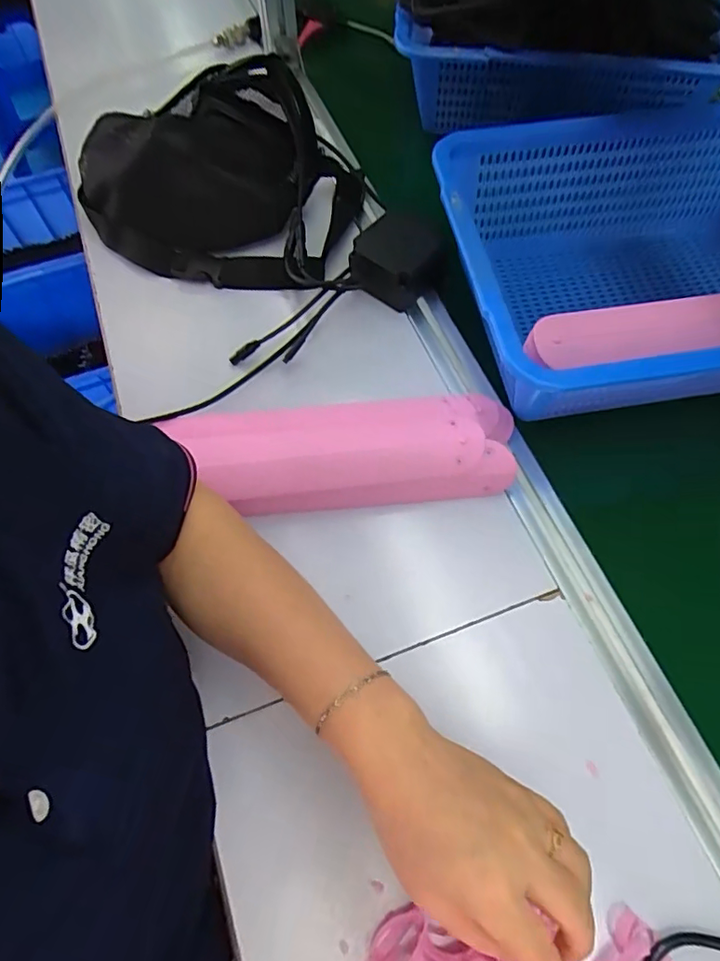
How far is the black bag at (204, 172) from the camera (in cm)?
58.6
